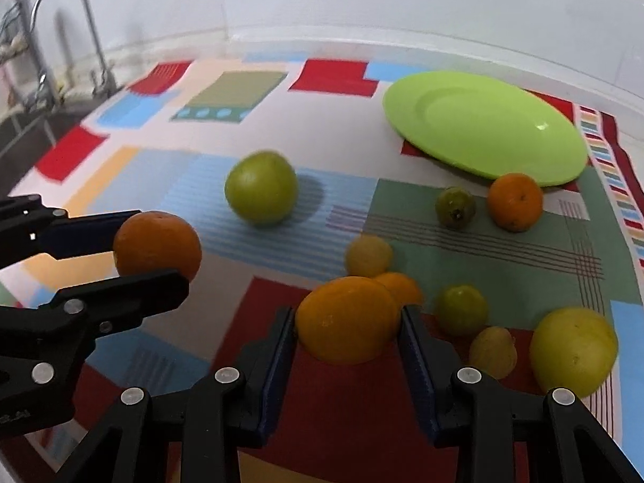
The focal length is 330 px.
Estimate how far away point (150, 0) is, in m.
0.396
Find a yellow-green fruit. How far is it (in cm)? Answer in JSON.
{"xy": [491, 350], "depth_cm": 14.0}
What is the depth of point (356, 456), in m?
0.126
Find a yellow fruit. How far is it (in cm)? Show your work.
Location: (346, 321)
Endpoints: (297, 331), (397, 311)
Size in pixels = √((397 − 297)² + (331 − 311)²) = 102 px
Real size ≈ 3.5 cm
Depth = focal length × real size / size in pixels = 330 × 3.5 / 102 = 11.3 cm
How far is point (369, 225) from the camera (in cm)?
22.5
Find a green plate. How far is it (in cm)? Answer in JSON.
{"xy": [485, 126], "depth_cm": 31.1}
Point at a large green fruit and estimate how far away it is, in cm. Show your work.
Location: (261, 189)
Endpoints: (241, 160), (284, 217)
Size in pixels = √((284 − 241)² + (217 − 160)²) = 71 px
Real size ≈ 4.6 cm
Depth = focal length × real size / size in pixels = 330 × 4.6 / 71 = 21.4 cm
